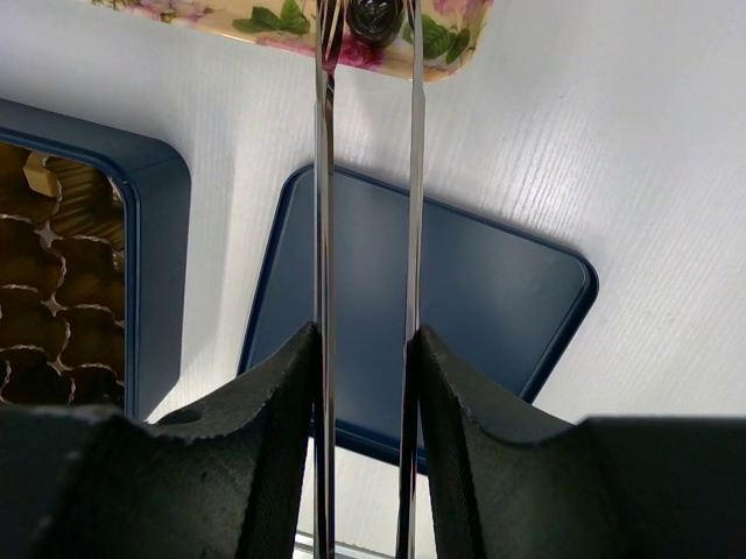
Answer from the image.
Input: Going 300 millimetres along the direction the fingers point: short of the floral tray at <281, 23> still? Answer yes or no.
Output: no
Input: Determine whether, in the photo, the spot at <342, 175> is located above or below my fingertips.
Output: above
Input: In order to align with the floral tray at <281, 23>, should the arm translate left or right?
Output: left
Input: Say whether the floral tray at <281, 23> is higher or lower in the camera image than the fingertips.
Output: higher
